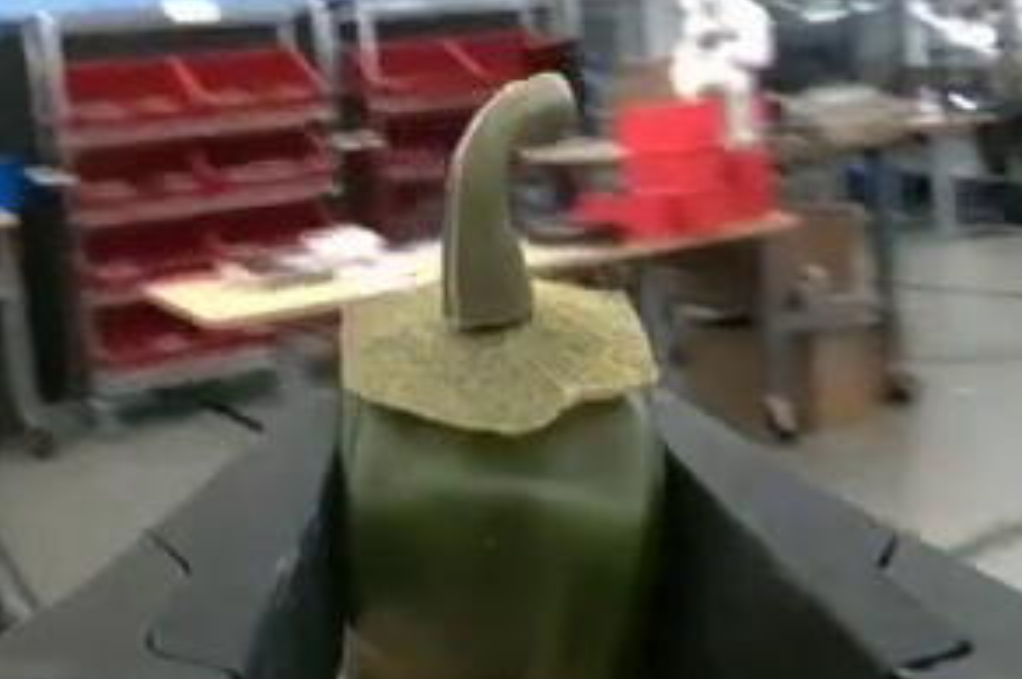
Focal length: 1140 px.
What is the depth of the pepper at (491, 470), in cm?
8.9
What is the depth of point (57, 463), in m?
3.869
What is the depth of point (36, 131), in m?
4.134
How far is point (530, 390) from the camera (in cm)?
9.2
